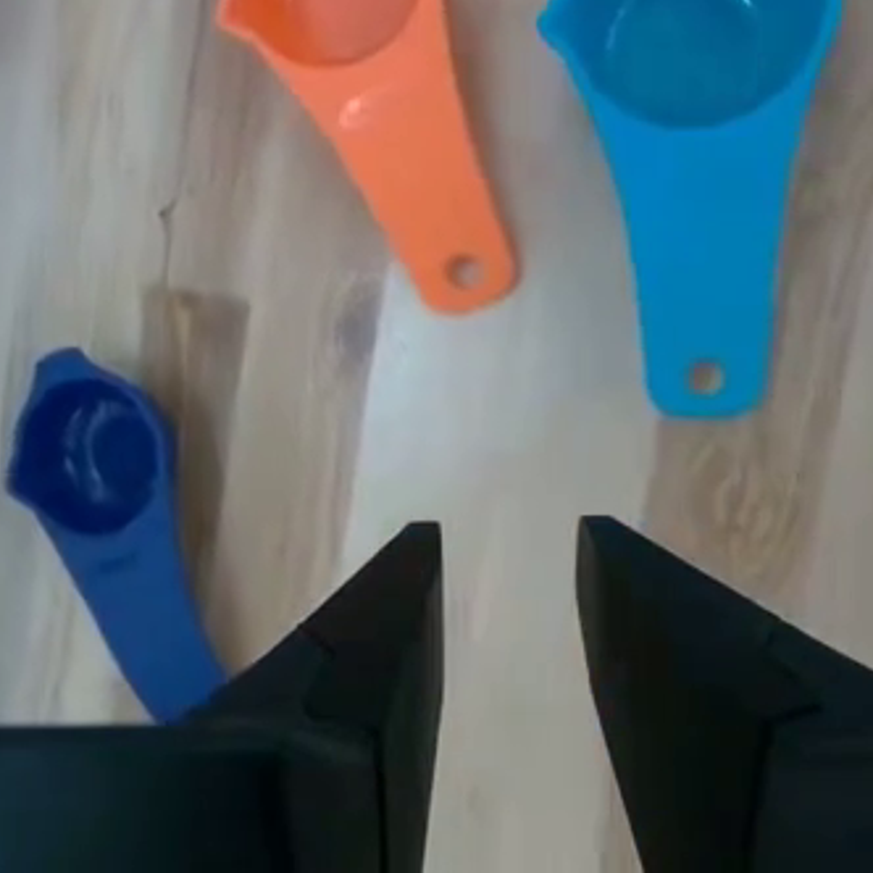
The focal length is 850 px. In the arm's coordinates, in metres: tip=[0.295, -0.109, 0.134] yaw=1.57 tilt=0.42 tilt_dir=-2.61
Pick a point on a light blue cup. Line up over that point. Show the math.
Light blue cup: at (692, 14)
Spot straight below the gripper: (573, 480)
Offset right in the picture: about 0.034 m
Offset up in the picture: about 0.129 m
Picture right, in the arm's axes = (cos(yaw), sin(yaw)) = (cos(1.57), sin(1.57)) = (0.001, 1.000)
Picture up, in the arm's axes = (-sin(yaw), cos(yaw)) = (-1.000, 0.001)
Move = offset right * picture right + offset up * picture up = 0.034 * (0.001, 1.000) + 0.129 * (-1.000, 0.001) = (-0.129, 0.034) m
Target = tip + move = (0.295, -0.109) + (-0.129, 0.034) = (0.166, -0.075) m
Length of the move = sqrt((-0.129)^2 + 0.034^2) = 0.133 m
Already lined up (within 0.02 m)? 0.133 >= 0.02, so no
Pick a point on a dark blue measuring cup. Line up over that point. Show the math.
Dark blue measuring cup: at (90, 477)
Spot straight below the gripper: (573, 480)
Offset right in the picture: about -0.156 m
Offset up in the picture: about -0.001 m
Picture right, in the arm's axes = (cos(yaw), sin(yaw)) = (cos(1.57), sin(1.57)) = (0.001, 1.000)
Picture up, in the arm's axes = (-sin(yaw), cos(yaw)) = (-1.000, 0.001)
Move = offset right * picture right + offset up * picture up = -0.156 * (0.001, 1.000) + (-0.001) * (-1.000, 0.001) = (0.001, -0.156) m
Target = tip + move = (0.295, -0.109) + (0.001, -0.156) = (0.296, -0.265) m
Length of the move = sqrt(0.001^2 + (-0.156)^2) = 0.156 m
Already lined up (within 0.02 m)? 0.156 >= 0.02, so no
